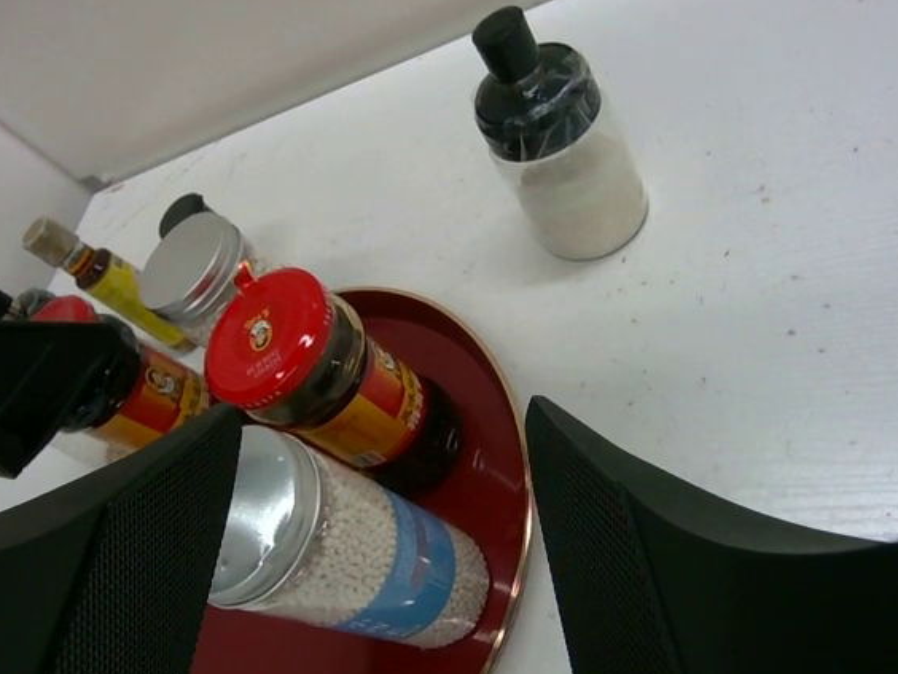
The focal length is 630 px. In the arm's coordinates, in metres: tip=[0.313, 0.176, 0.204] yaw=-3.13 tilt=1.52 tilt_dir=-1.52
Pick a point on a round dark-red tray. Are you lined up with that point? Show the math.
Round dark-red tray: pixel (257, 660)
Spot straight below the gripper: (613, 584)
Error right in the image: about -0.204 m
Error up in the image: about -0.014 m
Image right, in the arm's axes = (cos(yaw), sin(yaw)) = (cos(-3.13), sin(-3.13)) = (-1.000, -0.012)
Image up, in the arm's axes = (-sin(yaw), cos(yaw)) = (0.012, -1.000)
Move = error right * image right + error up * image up = -0.204 * (-1.000, -0.012) + (-0.014) * (0.012, -1.000) = (0.204, 0.016) m
Target = tip + move = (0.313, 0.176) + (0.204, 0.016) = (0.517, 0.192) m
Distance to move = sqrt(0.204^2 + 0.016^2) = 0.205 m
Lined up (within 0.02 m)? 0.205 >= 0.02, so no
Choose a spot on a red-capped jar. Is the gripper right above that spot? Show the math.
Red-capped jar: pixel (292, 357)
Spot straight below the gripper: (613, 584)
Error right in the image: about -0.072 m
Error up in the image: about 0.067 m
Image right, in the arm's axes = (cos(yaw), sin(yaw)) = (cos(-3.13), sin(-3.13)) = (-1.000, -0.012)
Image up, in the arm's axes = (-sin(yaw), cos(yaw)) = (0.012, -1.000)
Move = error right * image right + error up * image up = -0.072 * (-1.000, -0.012) + 0.067 * (0.012, -1.000) = (0.073, -0.066) m
Target = tip + move = (0.313, 0.176) + (0.073, -0.066) = (0.386, 0.110) m
Distance to move = sqrt(0.073^2 + (-0.066)^2) = 0.098 m
Lined up (within 0.02 m)? 0.098 >= 0.02, so no
